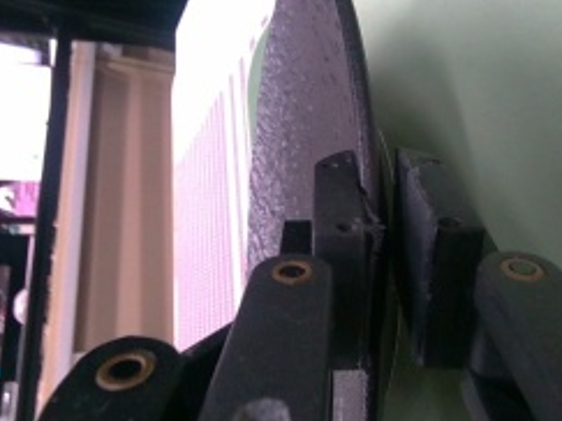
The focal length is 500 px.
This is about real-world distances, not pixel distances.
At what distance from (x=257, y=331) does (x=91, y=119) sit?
1.78 meters

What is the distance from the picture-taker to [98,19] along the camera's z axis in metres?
1.64

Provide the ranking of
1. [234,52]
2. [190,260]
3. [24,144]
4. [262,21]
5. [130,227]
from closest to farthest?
[262,21]
[234,52]
[190,260]
[130,227]
[24,144]

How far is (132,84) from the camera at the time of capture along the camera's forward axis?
1802 mm

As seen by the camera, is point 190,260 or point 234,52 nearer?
point 234,52

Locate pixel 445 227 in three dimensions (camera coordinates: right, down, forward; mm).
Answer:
(26, 3, 79)

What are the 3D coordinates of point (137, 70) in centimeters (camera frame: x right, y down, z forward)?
(-51.1, -50.4, 181.9)

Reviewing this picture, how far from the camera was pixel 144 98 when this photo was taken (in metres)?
1.80

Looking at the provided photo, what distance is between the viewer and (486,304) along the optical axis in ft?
0.23

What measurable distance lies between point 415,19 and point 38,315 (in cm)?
132.8

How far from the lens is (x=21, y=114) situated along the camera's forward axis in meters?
1.75

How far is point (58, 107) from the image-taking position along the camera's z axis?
1.63 metres

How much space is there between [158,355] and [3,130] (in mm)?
1903

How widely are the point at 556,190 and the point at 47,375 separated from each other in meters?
1.42

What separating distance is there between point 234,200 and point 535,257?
12.03 inches

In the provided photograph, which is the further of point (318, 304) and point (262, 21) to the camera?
point (262, 21)

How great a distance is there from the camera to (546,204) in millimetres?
133

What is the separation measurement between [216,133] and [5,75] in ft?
5.44

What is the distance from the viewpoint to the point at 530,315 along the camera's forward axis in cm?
6.2

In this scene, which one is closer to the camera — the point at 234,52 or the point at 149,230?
the point at 234,52

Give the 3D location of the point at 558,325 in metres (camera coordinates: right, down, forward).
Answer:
(0.034, 0.014, 0.060)

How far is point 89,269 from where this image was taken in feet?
4.95

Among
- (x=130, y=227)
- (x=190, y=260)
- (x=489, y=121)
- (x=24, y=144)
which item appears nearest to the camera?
(x=489, y=121)
